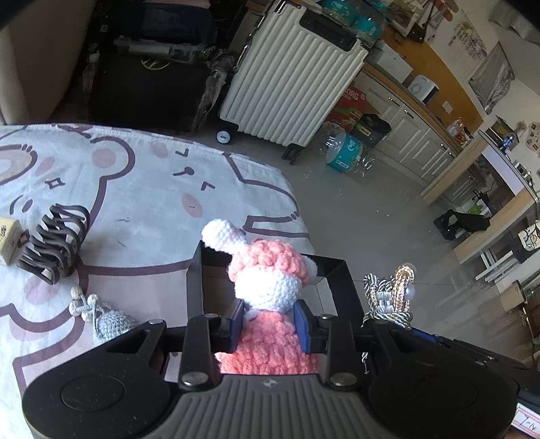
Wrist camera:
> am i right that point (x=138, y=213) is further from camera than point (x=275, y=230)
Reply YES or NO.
NO.
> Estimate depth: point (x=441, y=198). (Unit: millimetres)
1958 millimeters.
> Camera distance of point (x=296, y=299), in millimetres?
149 millimeters.
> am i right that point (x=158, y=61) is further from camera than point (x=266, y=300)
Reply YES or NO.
YES.
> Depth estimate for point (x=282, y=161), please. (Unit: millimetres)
900 millimeters.
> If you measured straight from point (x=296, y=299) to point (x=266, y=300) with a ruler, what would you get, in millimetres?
19 millimeters.
